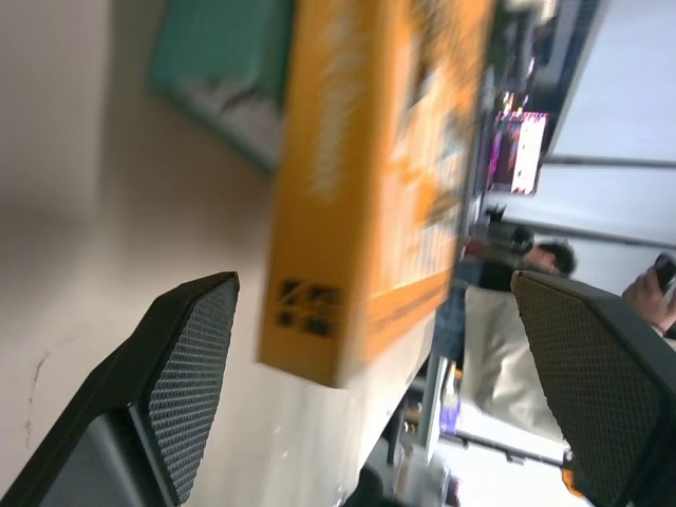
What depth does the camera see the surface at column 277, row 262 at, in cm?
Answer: About 9.8 cm.
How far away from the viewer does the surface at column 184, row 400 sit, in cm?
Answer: Depth: 7.2 cm.
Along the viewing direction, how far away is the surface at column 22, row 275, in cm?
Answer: Its depth is about 8.5 cm.
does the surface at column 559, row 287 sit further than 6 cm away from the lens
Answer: yep
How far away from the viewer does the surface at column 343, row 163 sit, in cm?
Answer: The camera is 9.1 cm from the surface at column 343, row 163.
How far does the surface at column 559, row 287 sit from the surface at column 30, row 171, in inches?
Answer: They're about 4.4 in apart.
